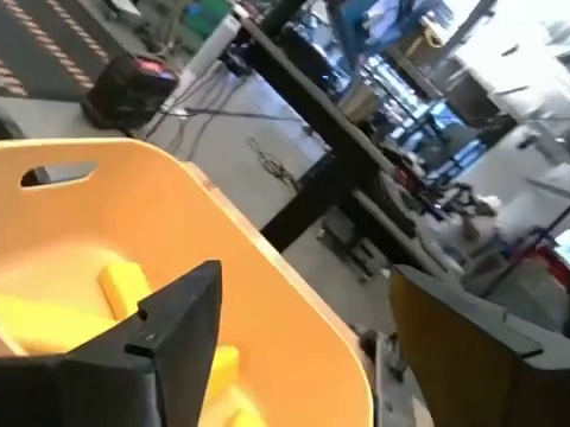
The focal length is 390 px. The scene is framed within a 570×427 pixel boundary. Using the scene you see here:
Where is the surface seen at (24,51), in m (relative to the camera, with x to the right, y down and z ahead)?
(-1.387, -0.862, 1.989)

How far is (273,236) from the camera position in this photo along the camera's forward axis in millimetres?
920

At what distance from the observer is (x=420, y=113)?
12.072 ft

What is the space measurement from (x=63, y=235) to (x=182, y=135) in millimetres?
2534

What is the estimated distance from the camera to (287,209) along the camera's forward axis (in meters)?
0.896

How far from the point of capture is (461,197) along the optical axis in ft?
10.516

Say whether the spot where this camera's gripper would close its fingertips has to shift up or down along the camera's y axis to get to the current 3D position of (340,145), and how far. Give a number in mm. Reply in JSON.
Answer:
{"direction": "up", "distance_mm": 165}

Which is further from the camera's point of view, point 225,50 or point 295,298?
point 225,50

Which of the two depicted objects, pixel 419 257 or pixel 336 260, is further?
pixel 336 260

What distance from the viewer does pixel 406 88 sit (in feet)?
12.311

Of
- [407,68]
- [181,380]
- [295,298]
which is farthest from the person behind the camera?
[407,68]

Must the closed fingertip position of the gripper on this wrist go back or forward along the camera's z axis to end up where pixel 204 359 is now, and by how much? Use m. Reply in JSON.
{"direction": "back", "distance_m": 0.023}

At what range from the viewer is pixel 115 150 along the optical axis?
0.211 metres

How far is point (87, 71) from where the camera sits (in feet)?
7.700

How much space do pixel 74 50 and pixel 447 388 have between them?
2.938m

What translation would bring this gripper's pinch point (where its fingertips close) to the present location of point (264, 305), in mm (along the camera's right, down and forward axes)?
(-20, 39, 138)

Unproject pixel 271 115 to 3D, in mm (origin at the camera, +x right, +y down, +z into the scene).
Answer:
(-169, -1185, 4672)

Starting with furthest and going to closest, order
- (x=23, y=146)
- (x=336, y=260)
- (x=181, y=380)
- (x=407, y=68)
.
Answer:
(x=407, y=68), (x=336, y=260), (x=23, y=146), (x=181, y=380)

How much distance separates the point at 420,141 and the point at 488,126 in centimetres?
66.8

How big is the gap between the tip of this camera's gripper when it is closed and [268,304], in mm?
143

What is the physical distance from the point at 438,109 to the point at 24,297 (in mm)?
3931

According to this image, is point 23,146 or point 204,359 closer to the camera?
point 204,359

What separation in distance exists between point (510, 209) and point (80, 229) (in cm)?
386.4

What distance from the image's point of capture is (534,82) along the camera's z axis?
11.134 feet

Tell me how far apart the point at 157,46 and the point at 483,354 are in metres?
4.190

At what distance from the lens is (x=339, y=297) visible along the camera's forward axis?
107.96 inches

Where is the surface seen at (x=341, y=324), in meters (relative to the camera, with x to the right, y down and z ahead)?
(0.064, 0.127, 0.440)
